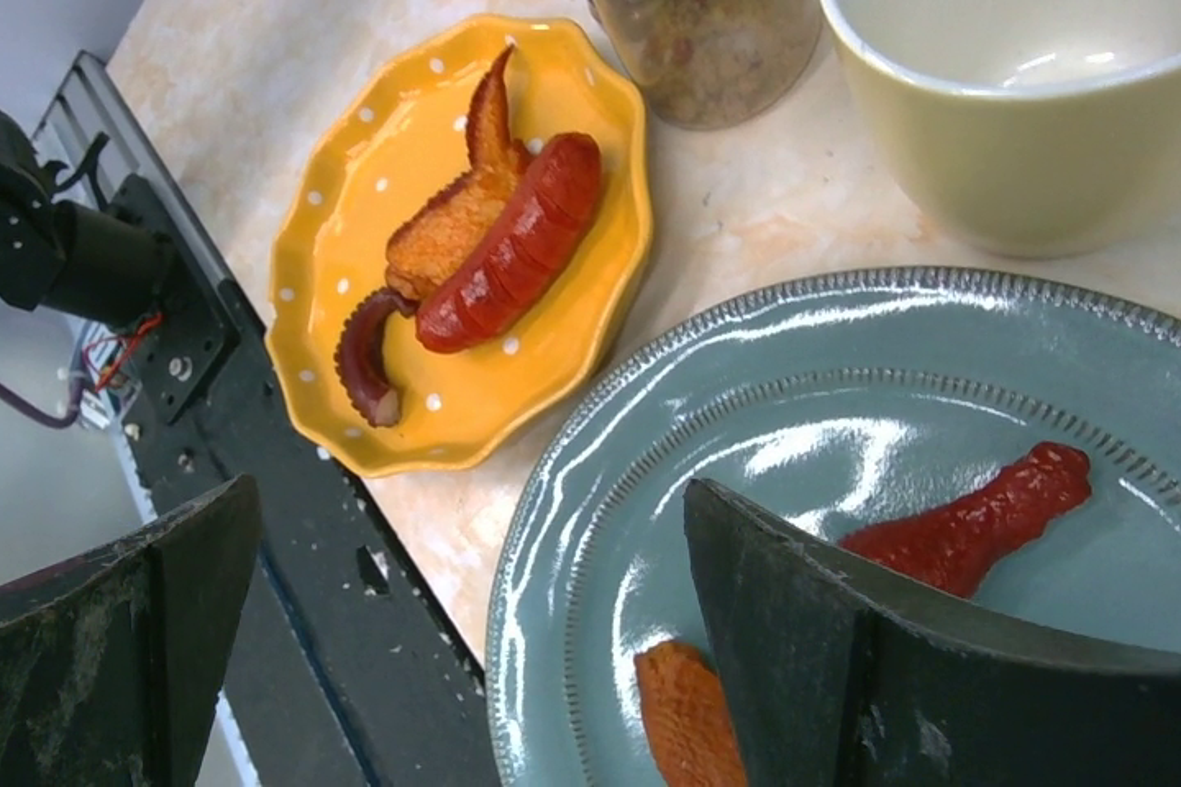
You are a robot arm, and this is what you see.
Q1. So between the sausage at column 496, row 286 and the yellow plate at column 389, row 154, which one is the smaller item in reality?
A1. The sausage.

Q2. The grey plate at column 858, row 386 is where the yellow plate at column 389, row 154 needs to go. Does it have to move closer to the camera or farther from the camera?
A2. Closer.

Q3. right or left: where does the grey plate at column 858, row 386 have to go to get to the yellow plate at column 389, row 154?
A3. Left.

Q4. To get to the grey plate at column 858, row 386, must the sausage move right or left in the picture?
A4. Right.

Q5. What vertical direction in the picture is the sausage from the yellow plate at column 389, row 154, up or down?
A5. Down.

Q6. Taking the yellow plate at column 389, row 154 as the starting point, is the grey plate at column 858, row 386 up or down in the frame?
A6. Down.

